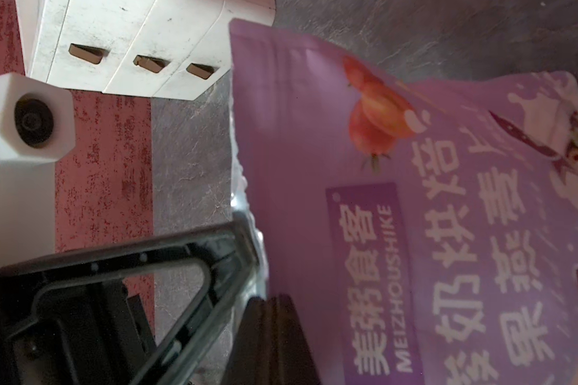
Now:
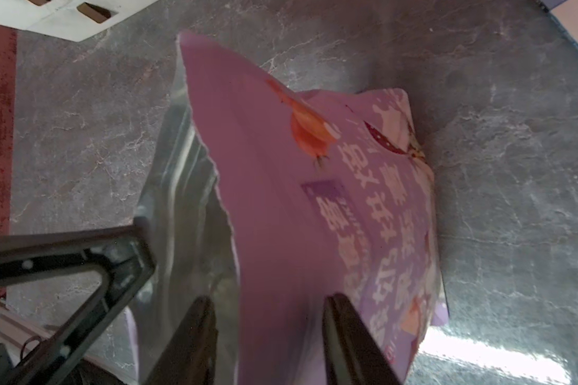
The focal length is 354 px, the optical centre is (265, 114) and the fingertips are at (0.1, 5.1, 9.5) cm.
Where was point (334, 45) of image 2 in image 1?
[425, 50]
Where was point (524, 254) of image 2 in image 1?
out of view
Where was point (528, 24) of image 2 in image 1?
out of view
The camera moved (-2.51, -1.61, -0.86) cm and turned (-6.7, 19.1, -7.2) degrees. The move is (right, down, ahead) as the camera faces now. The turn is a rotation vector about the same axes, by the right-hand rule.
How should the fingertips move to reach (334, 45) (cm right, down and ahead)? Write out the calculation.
Match in image 1: (425, 50)
Lens distortion: small
Corrected for the turn = (425, 50) rotated by (6.7, -19.1, 7.2) degrees = (308, 26)
Shift in x = 308 - 334 = -26 px
Pixels from centre = 308 - 265 = 43 px
Depth = (focal length × move right - pixels from centre × move ahead) / shift = (354 × (-2.51) - 43 × (-0.86)) / (-26) = (-888.54 - (-36.98)) / (-26) = -851.56 / (-26) = 32.8 cm
Right of the camera ≈ 6.4 cm
Down from the camera ≈ -6.0 cm
From the fingertips = (right, down, depth) - fingertips = (6.4, -6.0, 32.8) - (0.1, 5.1, 9.5) = (6.3, -11.1, 23.3) cm
Would the fingertips close on that exact spot? no
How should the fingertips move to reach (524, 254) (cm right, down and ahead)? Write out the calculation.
Match in image 1: out of view, so can't triangulate
Estimated depth ≈ 23.8 cm
Right of the camera ≈ 17.4 cm
Down from the camera ≈ 8.8 cm
From the fingertips = (right, down, depth) - fingertips = (17.4, 8.8, 23.8) - (0.1, 5.1, 9.5) = (17.3, 3.7, 14.3) cm
Would the fingertips close on that exact spot? no
